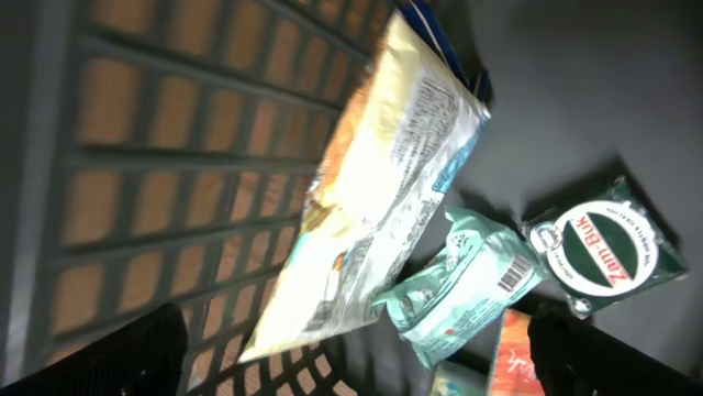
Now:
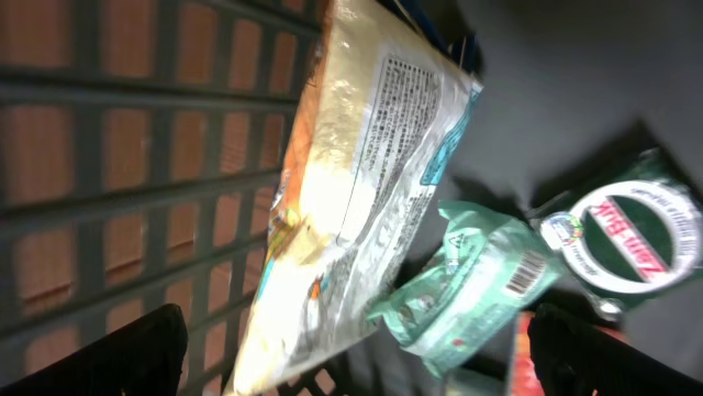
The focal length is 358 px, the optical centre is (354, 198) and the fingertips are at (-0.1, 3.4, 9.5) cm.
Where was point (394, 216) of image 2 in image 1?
[407, 213]
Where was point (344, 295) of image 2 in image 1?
[357, 276]
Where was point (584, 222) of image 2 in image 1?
[566, 233]
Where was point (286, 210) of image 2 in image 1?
[321, 194]
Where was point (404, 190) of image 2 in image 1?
[418, 192]
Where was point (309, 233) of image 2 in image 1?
[340, 214]
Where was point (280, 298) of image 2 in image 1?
[309, 264]
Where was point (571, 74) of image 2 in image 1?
[563, 113]
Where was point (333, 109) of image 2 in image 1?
[376, 113]
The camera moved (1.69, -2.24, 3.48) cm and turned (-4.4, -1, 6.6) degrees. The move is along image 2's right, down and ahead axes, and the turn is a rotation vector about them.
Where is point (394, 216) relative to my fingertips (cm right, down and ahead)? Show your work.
Same point in image 1: (407, 213)
Lens distortion: small
With the camera's turn undone = (407, 213) rotated by (4.4, 1, -6.6) degrees = (413, 179)
Disparity in y = 179 - 216 = -37 px
Pixels from centre = 179 - 198 = -19 px
Depth = (focal length * move down - pixels from centre * move ahead) / disparity = (358 * (-2.24) - (-19) * 3.48) / (-37) = (-801.92 - (-66.12)) / (-37) = -735.8 / (-37) = 19.9 cm
Right of the camera = (x - centre x) * depth / focal length = (394 - 354) * 19.9 / 358 = 2.2 cm
Down from the camera = (y - centre y) * depth / focal length = (216 - 198) * 19.9 / 358 = 1.0 cm
From the fingertips = (right, down, depth) - fingertips = (2.2, 1.0, 19.9) - (-0.1, 3.4, 9.5) = (2.3, -2.4, 10.4) cm
Is that point where the fingertips would close? no
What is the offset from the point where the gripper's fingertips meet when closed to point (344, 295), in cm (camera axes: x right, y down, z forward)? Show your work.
Same point in image 1: (357, 276)
Lens distortion: small
With the camera's turn undone = (357, 276) rotated by (4.4, 1, -6.6) degrees = (370, 247)
Disparity in y = 247 - 295 = -48 px
Pixels from centre = 247 - 198 = 49 px
Depth = (focal length * move down - pixels from centre * move ahead) / disparity = (358 * (-2.24) - 49 * 3.48) / (-48) = (-801.92 - 170.52) / (-48) = -972.44 / (-48) = 20.3 cm
Right of the camera = (x - centre x) * depth / focal length = (344 - 354) * 20.3 / 358 = -0.6 cm
Down from the camera = (y - centre y) * depth / focal length = (295 - 198) * 20.3 / 358 = 5.5 cm
From the fingertips = (right, down, depth) - fingertips = (-0.6, 5.5, 20.3) - (-0.1, 3.4, 9.5) = (-0.5, 2.1, 10.8) cm
Is that point where the fingertips would close? no
